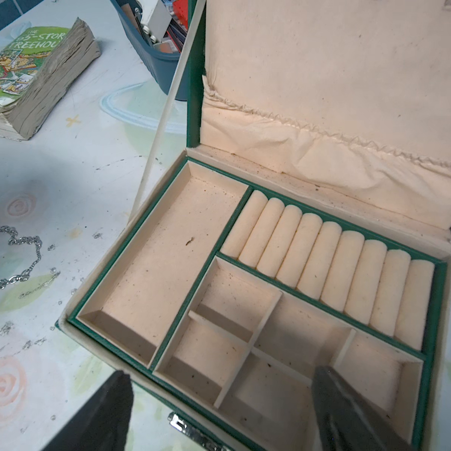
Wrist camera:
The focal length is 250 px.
Could you work out how far sideways the hand must move to line up with the jewelry box @ column 164, row 265, in millimeters? Use a full sentence. -> The side-to-side move that centers the gripper on the jewelry box @ column 164, row 265 is 42 mm left.
find the forward offset of the jewelry box @ column 164, row 265 from the fingertips along the tool axis
I need it in millimeters. Use a full sentence. -> Looking down the gripper's axis, the fingertips are behind the jewelry box @ column 164, row 265 by 108 mm.
how much do i slide the jaws over and up or down so they're lined up on the clasp @ column 191, row 425
I need it in millimeters. Use a full sentence. -> The alignment correction needed for the clasp @ column 191, row 425 in the end effector's frame is 16 mm left and 79 mm down.
Looking down the gripper's axis, how far ahead of the tips is the clasp @ column 191, row 425, in millimeters? Use a full sentence. -> Ignoring sideways offset, the clasp @ column 191, row 425 is ahead of the fingertips along the tool axis by 27 mm.
